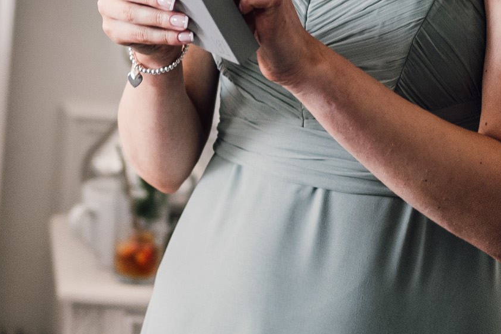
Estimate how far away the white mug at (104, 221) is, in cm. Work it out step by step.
Endpoints: (111, 175), (110, 268)
True size: about 15.0 cm
Size in the image = sqrt((111 - 110)^2 + (268 - 175)^2) = 93 px
Focal length: about 1370 px
Depth = focal length * true size / size in the image = 1370 * 15.0 / 93 = 221.0 cm
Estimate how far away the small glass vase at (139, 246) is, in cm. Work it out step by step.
Endpoints: (139, 220), (139, 282)
True size: about 9.7 cm
Size in the image = 282 - 220 = 62 px
Depth = focal length * true size / size in the image = 1370 * 9.7 / 62 = 214.3 cm
